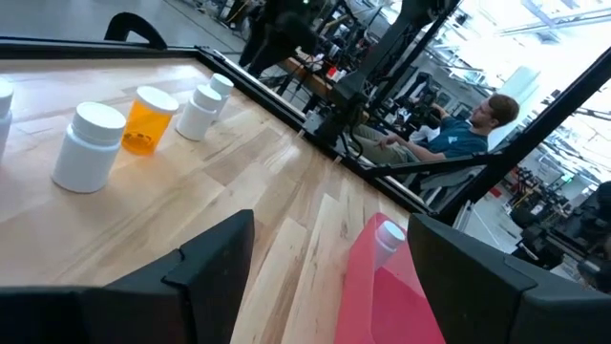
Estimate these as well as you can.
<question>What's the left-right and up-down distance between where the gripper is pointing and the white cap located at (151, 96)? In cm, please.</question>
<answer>Go 17.8 cm left and 2.2 cm up.</answer>
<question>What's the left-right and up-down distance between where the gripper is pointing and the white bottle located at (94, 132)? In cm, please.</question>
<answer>Go 17.7 cm left and 0.5 cm up.</answer>
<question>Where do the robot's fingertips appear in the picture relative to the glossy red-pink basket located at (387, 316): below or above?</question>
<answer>The robot's fingertips appear above the glossy red-pink basket located at (387, 316) in the picture.</answer>
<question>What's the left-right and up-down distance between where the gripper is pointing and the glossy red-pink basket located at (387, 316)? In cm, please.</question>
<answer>Go 8.8 cm right and 24.2 cm down.</answer>
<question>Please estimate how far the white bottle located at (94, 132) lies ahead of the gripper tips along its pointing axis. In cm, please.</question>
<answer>13.8 cm ahead.</answer>
